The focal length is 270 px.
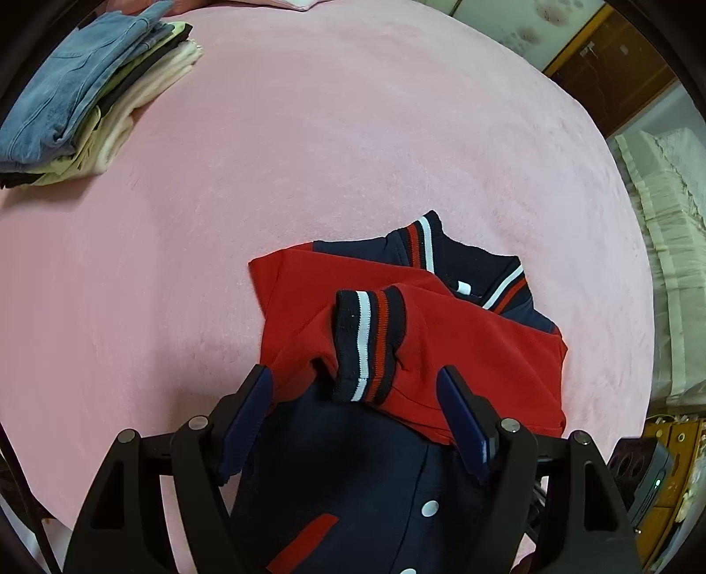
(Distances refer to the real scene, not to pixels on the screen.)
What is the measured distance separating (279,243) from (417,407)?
161mm

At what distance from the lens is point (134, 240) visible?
0.586 ft

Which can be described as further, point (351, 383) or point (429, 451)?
point (429, 451)

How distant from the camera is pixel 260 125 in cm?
23.3

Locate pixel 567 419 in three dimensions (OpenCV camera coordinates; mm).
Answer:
(264, 147, 231)

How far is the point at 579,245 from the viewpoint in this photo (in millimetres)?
306

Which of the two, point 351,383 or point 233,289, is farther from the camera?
point 233,289

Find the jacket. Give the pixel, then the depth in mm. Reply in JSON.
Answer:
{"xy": [396, 317], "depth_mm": 167}

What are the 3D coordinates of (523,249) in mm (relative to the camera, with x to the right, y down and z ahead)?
(198, -57, 266)

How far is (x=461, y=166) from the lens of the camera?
0.28 metres

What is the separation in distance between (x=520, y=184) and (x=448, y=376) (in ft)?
1.09

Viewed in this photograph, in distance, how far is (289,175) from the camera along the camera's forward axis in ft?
0.73

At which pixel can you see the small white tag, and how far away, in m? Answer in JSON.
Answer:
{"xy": [463, 288], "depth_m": 0.225}

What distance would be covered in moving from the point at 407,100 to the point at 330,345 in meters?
0.34

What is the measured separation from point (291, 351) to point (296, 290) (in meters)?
0.05

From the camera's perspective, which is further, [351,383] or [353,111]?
[353,111]

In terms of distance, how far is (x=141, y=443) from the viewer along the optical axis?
6.2cm

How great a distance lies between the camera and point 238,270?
0.632 ft

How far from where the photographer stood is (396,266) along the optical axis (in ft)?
0.66
